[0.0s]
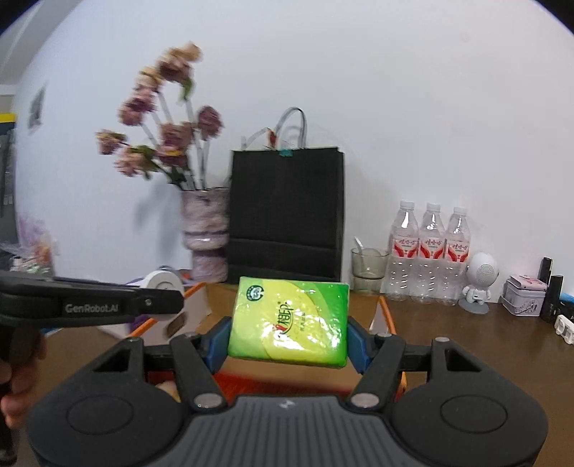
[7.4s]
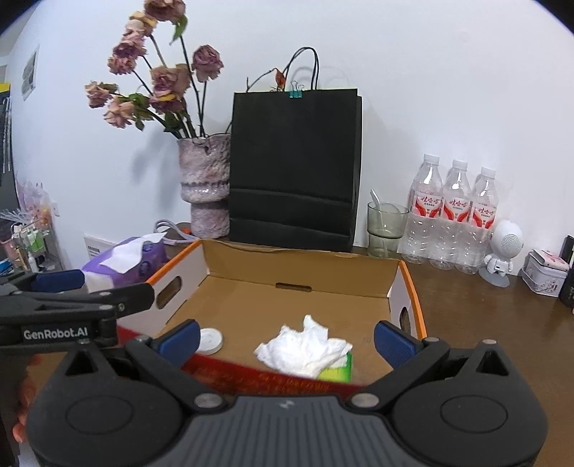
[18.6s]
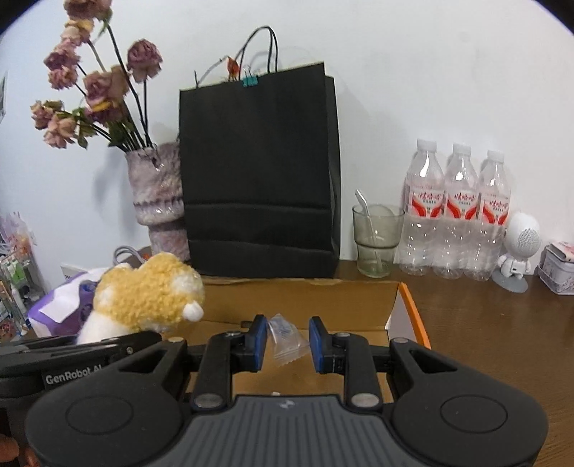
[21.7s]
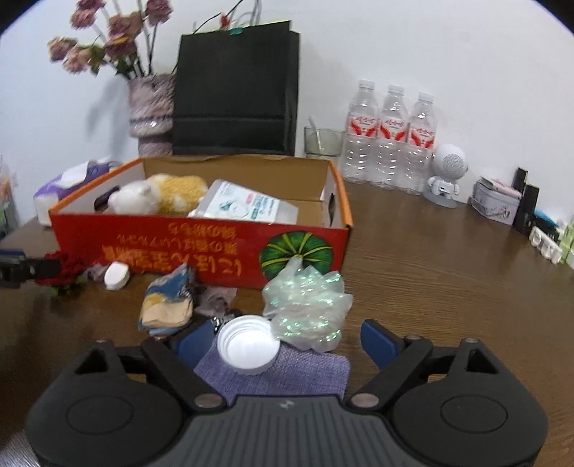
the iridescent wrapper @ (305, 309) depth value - 16.1 cm.
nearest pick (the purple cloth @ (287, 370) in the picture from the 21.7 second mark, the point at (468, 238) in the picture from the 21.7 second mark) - The purple cloth @ (287, 370) in the picture from the 21.7 second mark.
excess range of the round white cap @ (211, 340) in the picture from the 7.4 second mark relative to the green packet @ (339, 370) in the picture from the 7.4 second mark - 5.8 cm.
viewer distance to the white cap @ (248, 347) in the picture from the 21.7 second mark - 16.3 cm.
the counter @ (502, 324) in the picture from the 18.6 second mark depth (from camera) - 28.2 cm.
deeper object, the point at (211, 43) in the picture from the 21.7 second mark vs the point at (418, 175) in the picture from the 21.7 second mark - The point at (418, 175) in the picture from the 21.7 second mark.
